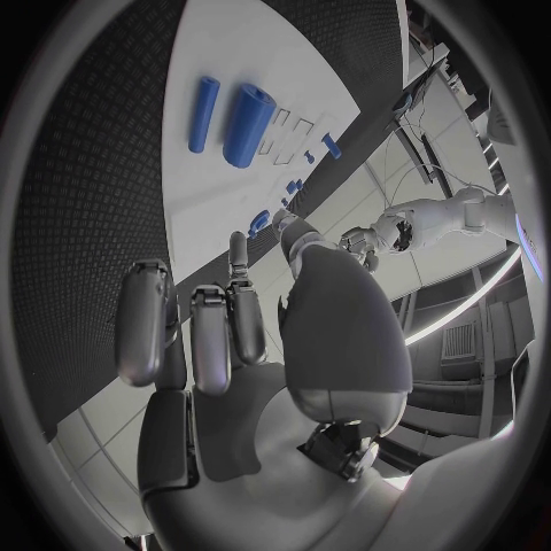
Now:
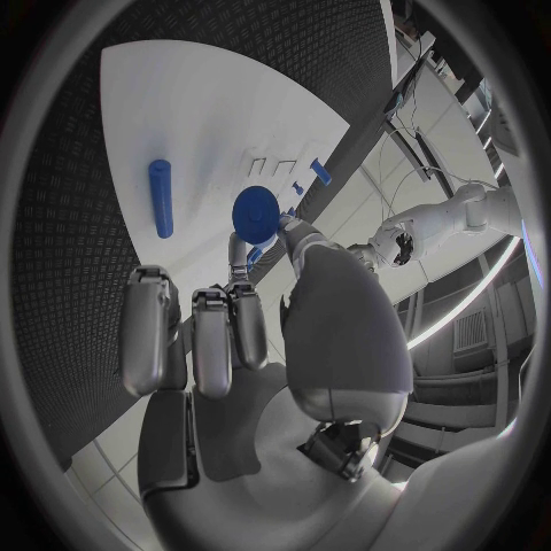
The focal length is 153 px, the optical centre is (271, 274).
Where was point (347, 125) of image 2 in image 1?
[358, 111]
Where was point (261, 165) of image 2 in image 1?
[284, 117]
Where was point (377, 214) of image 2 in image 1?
[378, 209]
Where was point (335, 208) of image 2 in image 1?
[337, 199]
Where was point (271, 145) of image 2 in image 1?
[294, 104]
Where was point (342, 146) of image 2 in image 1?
[351, 131]
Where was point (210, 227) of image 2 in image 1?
[230, 168]
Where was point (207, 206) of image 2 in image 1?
hidden
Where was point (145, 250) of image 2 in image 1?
[170, 165]
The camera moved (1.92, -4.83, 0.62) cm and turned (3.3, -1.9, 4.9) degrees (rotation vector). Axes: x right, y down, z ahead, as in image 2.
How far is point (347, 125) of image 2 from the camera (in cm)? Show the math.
Same point in image 1: (358, 111)
Lens distortion: too large to triangulate
Estimated depth ≈ 23.9 cm
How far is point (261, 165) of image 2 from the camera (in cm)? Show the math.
Same point in image 1: (284, 117)
Lens distortion: too large to triangulate
Estimated depth ≈ 14.3 cm
